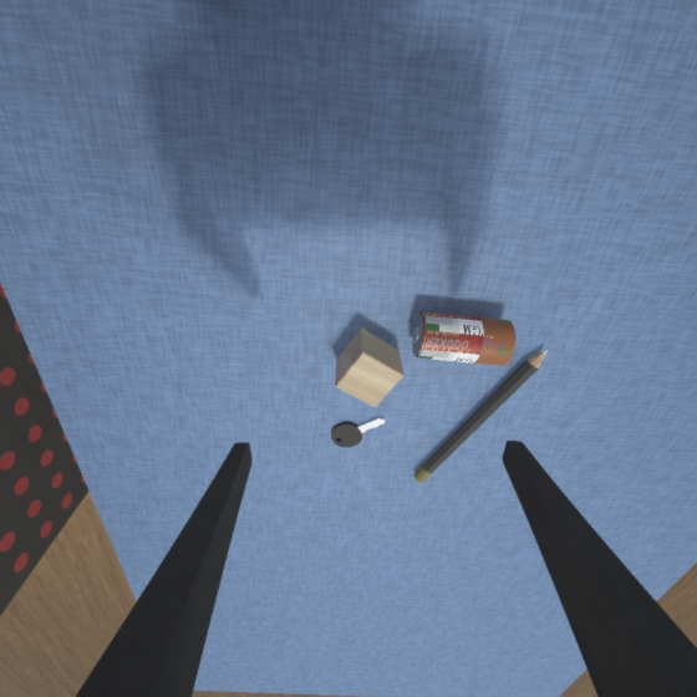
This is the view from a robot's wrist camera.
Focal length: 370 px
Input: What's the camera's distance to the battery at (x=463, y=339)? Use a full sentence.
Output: The battery at (x=463, y=339) is at a depth of 0.196 meters.
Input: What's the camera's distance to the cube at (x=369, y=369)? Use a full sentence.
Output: The cube at (x=369, y=369) is at a depth of 0.202 meters.
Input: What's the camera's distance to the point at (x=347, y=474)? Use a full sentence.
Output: The point at (x=347, y=474) is at a depth of 0.287 meters.
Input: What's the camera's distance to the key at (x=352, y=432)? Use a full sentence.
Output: The key at (x=352, y=432) is at a depth of 0.260 meters.
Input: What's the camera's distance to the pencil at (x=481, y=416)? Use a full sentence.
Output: The pencil at (x=481, y=416) is at a depth of 0.245 meters.
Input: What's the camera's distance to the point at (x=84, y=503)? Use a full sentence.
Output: The point at (x=84, y=503) is at a depth of 1.253 meters.
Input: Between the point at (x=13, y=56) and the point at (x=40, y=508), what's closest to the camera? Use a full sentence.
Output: Of the two, the point at (x=13, y=56) and the point at (x=40, y=508), the one nearest the camera is the point at (x=13, y=56).
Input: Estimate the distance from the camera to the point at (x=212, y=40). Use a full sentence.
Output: From the look of it, the point at (x=212, y=40) is 0.152 meters from the camera.
